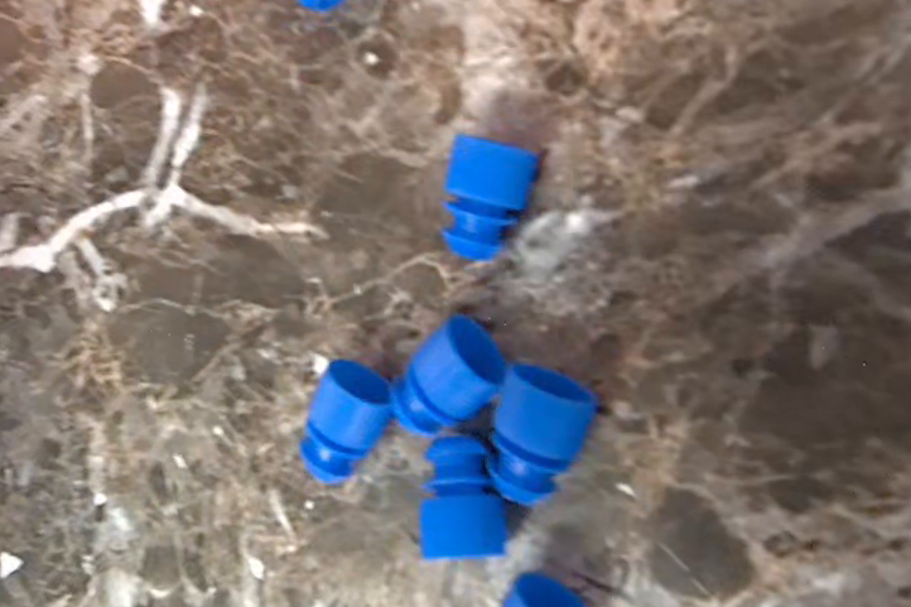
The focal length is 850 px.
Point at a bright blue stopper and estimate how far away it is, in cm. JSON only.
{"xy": [549, 412], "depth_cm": 14.4}
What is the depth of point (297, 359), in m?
0.19
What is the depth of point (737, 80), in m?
0.14
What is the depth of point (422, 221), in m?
0.17
